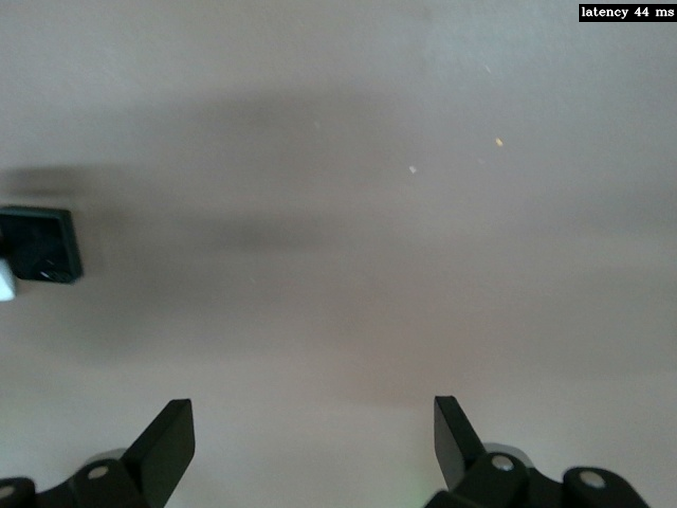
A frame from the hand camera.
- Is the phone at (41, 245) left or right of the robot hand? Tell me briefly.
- It's left for the phone at (41, 245).
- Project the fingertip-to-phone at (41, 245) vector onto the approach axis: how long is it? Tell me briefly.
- The phone at (41, 245) is 0.274 m ahead.
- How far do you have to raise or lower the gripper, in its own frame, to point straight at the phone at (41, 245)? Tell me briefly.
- Jog 0.040 m up.
